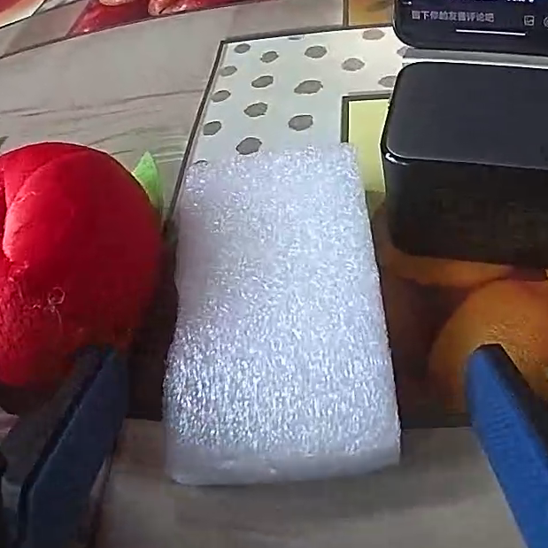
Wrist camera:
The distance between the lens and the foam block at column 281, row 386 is 108 millimeters.
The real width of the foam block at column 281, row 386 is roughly 47 millimeters.
